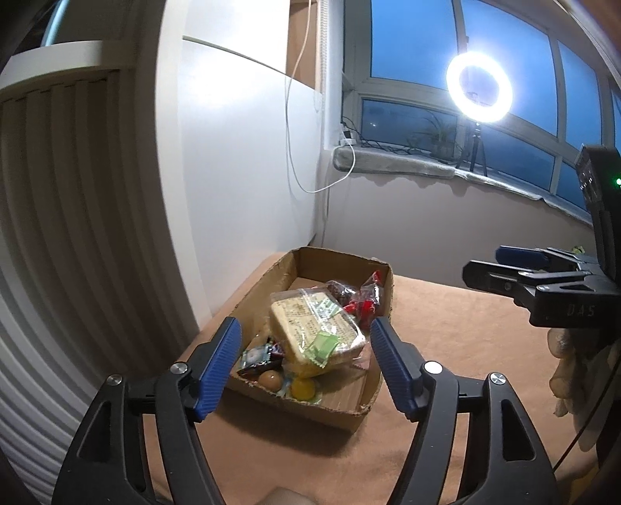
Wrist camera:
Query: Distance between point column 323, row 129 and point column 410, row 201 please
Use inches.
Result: 15.0 inches
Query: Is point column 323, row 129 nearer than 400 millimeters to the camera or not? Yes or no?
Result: no
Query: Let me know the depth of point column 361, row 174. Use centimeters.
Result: 75.4 centimeters
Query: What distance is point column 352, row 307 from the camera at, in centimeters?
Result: 30.0 centimeters
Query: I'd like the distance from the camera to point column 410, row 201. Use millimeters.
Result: 740 millimeters
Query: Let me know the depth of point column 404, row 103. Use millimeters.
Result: 1141 millimeters
